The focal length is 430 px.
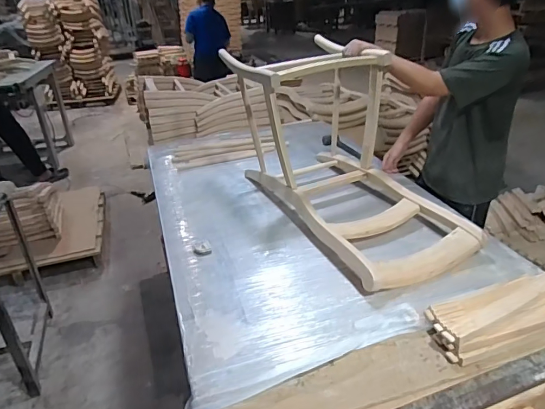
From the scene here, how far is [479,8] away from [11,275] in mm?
2681

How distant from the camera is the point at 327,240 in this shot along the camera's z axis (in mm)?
1330

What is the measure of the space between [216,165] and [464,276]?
115.9 centimetres

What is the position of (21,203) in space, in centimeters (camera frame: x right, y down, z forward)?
(-144.9, -0.5, 251.1)

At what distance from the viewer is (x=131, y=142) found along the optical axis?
2.602m

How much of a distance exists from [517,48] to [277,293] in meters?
1.076

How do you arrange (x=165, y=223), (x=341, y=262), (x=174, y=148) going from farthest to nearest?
(x=174, y=148), (x=165, y=223), (x=341, y=262)

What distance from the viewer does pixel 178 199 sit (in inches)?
69.20

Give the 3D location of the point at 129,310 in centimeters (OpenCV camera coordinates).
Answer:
(-79.5, 59.1, 242.1)

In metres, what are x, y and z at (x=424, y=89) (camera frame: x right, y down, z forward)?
(0.522, -0.393, 1.483)

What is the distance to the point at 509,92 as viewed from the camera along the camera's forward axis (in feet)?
4.826

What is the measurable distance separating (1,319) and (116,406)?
57.3 centimetres

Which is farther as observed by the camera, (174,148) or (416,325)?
(174,148)

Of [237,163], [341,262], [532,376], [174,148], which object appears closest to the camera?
[532,376]

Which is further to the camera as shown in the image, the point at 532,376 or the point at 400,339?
the point at 400,339

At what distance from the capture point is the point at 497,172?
1639 millimetres

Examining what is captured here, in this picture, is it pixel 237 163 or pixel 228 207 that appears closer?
pixel 228 207

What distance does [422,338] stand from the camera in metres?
1.031

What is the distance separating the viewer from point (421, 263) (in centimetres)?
120.7

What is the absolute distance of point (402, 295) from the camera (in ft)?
3.816

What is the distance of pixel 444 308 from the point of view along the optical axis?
1048 millimetres

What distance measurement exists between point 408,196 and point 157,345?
1369mm

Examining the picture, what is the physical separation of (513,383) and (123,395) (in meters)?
1.555
